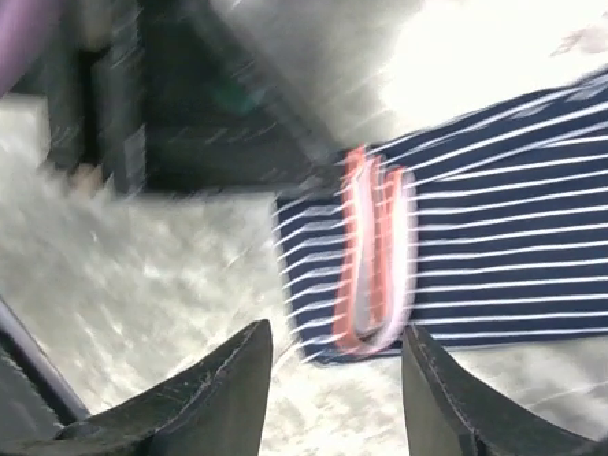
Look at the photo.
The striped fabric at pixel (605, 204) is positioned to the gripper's right.
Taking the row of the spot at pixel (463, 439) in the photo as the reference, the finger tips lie above it.
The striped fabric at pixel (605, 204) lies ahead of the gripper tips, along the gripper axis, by 6.0 centimetres.
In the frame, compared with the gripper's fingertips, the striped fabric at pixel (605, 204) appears higher.
